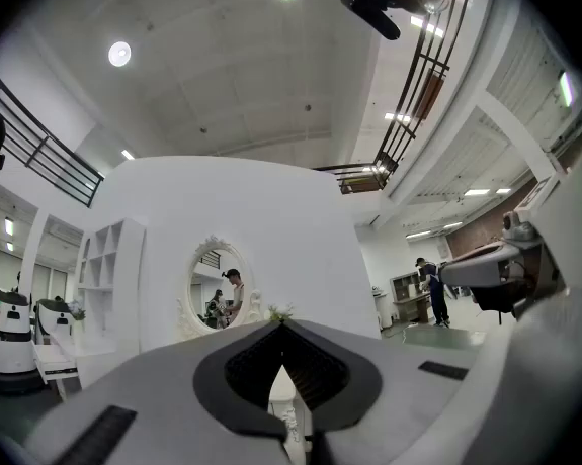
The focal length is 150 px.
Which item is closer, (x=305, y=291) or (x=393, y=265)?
(x=305, y=291)

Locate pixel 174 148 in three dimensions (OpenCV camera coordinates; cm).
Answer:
(-379.6, -287.8, 393.9)

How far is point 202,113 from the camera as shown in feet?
10.839

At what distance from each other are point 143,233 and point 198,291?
0.911m

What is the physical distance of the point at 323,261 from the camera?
1020 millimetres

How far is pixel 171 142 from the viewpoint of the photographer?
3.716m

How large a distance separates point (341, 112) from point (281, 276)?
16.991 ft

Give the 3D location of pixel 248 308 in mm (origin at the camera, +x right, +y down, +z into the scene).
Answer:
(-263, 478, 863)

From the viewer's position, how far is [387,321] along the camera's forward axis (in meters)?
3.366

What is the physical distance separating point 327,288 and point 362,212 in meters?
2.860

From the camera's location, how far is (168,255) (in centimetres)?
105.1

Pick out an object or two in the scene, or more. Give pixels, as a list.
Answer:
- mirror (217, 285)

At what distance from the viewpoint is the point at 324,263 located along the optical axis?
1013 mm

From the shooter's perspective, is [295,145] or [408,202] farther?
[295,145]

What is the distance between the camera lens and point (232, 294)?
0.945 m

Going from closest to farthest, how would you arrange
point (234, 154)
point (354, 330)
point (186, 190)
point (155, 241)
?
point (354, 330), point (155, 241), point (186, 190), point (234, 154)

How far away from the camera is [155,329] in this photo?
80.1cm

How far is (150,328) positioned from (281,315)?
3.615 ft
